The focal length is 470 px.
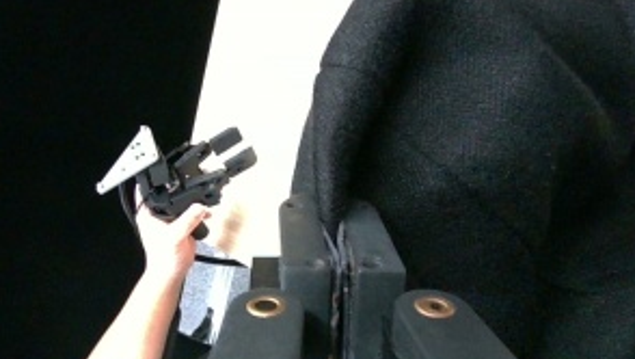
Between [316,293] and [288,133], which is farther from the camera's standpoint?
[288,133]

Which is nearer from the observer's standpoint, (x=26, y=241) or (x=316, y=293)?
(x=316, y=293)

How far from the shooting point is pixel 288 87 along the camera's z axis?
590 mm

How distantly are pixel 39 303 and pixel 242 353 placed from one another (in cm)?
151.1

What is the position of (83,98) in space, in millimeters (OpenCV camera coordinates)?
(-636, -220, 1236)

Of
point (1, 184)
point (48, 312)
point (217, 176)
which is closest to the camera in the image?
point (217, 176)

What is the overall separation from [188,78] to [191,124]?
0.453 ft

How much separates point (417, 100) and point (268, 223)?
1.534 ft

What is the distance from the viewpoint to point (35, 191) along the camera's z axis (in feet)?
3.994

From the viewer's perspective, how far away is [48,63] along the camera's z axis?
1165mm

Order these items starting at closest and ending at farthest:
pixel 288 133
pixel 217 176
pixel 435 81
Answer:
pixel 435 81 → pixel 217 176 → pixel 288 133

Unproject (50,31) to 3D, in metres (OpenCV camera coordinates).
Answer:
(-0.675, -0.375, 1.151)

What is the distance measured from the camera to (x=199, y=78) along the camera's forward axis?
4.709ft

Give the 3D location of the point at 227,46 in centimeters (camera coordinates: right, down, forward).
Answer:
(-13.5, -19.8, 70.3)

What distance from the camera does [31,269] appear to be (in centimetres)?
125.8

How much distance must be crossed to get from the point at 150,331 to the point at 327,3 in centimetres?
43.9

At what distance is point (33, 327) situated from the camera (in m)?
1.301

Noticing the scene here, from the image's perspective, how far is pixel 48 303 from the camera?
131.3 cm

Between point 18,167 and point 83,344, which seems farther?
point 83,344

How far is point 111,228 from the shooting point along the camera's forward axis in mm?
1371

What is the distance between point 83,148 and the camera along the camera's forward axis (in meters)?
1.268

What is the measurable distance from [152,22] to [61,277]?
0.785 m

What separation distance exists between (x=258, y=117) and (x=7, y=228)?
0.968 m
